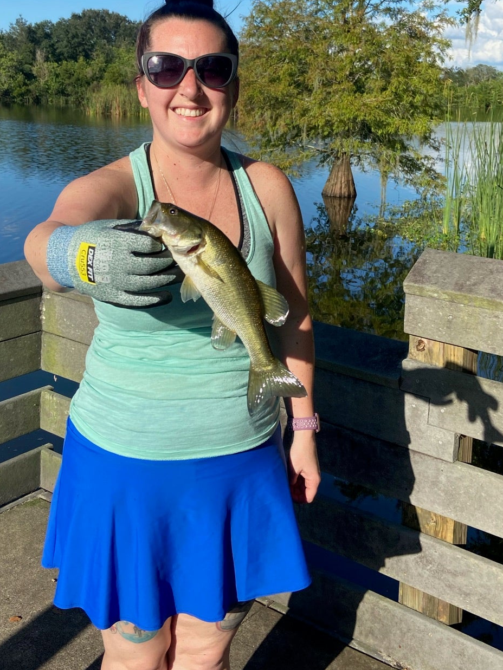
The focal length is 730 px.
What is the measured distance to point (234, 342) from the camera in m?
1.98

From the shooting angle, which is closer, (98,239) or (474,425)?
(98,239)

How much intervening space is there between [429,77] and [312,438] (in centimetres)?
2669

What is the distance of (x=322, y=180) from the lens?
31.0 metres

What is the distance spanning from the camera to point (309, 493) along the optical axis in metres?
2.41

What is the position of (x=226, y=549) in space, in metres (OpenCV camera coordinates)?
(-0.07, 0.59, 2.13)

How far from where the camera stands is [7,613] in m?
3.16

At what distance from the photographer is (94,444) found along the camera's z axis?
6.80ft

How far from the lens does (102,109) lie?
1544 inches

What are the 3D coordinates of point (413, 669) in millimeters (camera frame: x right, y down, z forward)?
(618, 1267, 2993)

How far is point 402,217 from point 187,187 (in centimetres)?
2138

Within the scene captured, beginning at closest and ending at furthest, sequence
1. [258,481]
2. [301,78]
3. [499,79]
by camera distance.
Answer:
[258,481] < [499,79] < [301,78]

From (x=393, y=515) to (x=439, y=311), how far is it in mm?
4627

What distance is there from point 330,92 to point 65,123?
15.6 meters

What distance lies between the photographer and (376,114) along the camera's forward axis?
2606 centimetres

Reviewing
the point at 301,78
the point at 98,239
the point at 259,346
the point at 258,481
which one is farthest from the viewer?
the point at 301,78

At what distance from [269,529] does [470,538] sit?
4084 mm

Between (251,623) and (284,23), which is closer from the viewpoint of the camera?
(251,623)

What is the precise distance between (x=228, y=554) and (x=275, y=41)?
28095mm

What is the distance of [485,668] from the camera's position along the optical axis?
2798 millimetres

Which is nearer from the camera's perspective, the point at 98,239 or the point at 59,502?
the point at 98,239

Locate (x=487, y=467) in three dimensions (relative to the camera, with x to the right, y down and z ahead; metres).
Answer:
(1.87, 1.03, 6.05)

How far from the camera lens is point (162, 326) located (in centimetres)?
195
